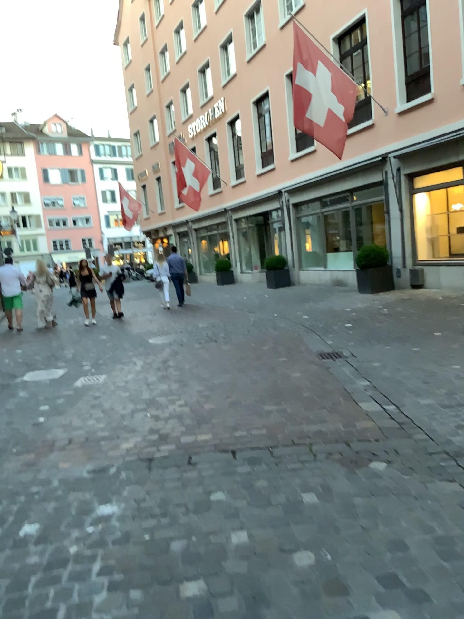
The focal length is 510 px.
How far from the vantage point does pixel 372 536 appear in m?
2.22

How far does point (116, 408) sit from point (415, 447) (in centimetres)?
261

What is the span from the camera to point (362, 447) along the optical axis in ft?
10.6

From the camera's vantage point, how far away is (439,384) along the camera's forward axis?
14.3ft

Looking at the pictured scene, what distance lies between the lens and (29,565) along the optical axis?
224 cm

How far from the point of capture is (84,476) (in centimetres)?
316

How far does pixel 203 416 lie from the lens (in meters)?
4.14

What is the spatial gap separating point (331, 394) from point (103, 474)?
2072mm

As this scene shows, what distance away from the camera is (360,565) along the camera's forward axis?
6.64 ft

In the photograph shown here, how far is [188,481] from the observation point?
2.94 metres

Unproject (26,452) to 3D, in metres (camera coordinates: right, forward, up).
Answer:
(-1.48, 3.73, -1.08)

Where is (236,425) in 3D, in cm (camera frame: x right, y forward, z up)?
(4, 383, -91)

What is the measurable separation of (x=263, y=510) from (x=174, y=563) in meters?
0.55

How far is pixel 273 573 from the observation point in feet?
6.61

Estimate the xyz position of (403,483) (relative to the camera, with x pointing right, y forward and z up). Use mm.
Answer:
(909, 2709, -952)

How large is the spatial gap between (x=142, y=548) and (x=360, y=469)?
1304mm
